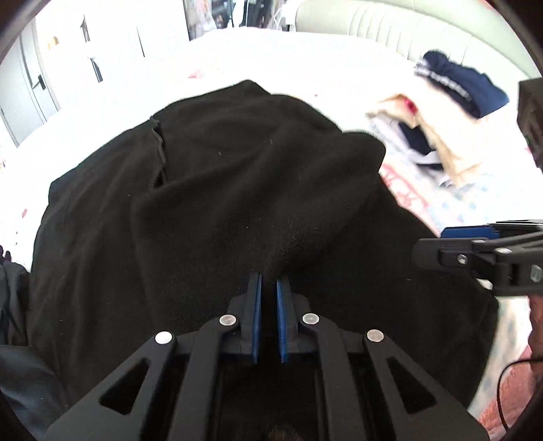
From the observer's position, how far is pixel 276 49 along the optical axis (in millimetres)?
476

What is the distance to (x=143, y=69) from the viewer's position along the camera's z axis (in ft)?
1.683

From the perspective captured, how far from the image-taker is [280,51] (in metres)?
0.464

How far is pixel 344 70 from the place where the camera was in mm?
373

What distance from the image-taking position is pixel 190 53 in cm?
54.5

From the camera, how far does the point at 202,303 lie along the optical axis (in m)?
0.133
